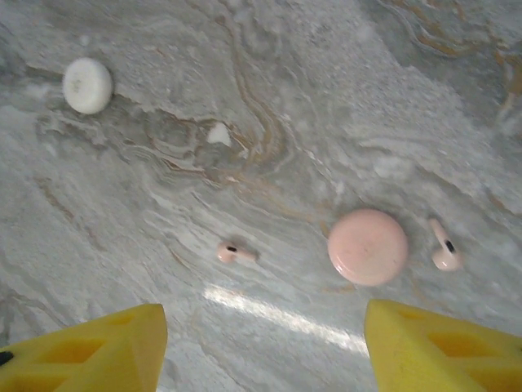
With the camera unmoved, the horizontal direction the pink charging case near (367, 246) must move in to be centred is left.
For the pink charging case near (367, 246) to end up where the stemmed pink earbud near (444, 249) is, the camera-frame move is 0.045m right, 0.001m down and 0.007m back.
